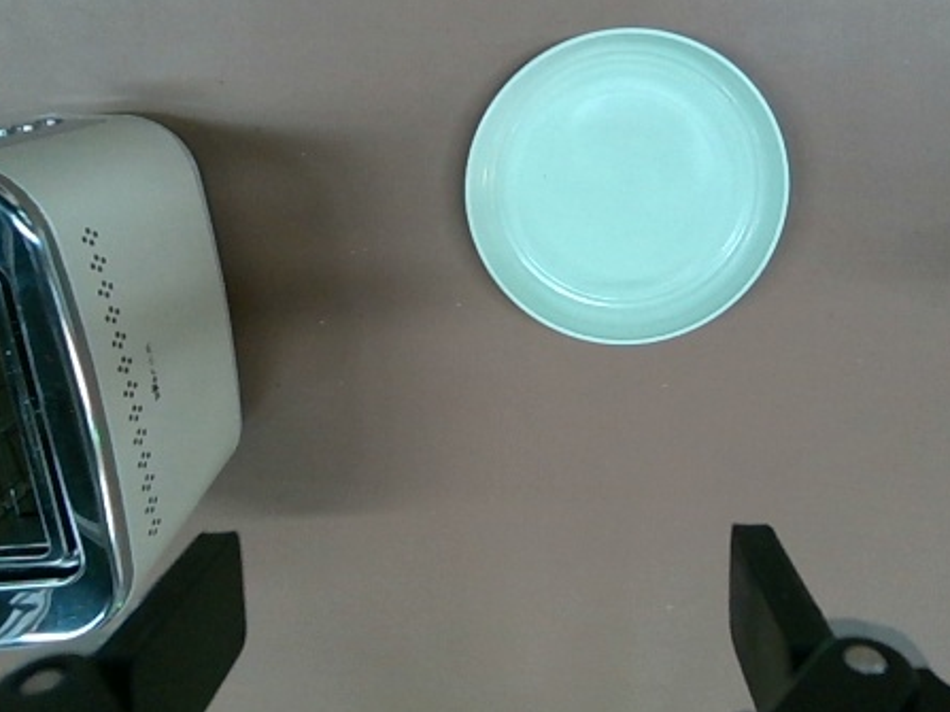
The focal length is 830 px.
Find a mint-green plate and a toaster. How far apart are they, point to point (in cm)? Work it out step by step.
Mint-green plate: at (630, 160), depth ≈ 51.8 cm
Toaster: at (43, 298), depth ≈ 35.9 cm
Gap across the image ≈ 28.4 cm
Depth gap = 51.8 − 35.9 = 15.9 cm
Straight-line distance = √(gap across the image² + depth gap²) = √(28.4² + 15.9²) = 32.5 cm
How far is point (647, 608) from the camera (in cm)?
61.7
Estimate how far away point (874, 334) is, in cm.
55.8
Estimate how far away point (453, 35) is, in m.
0.51
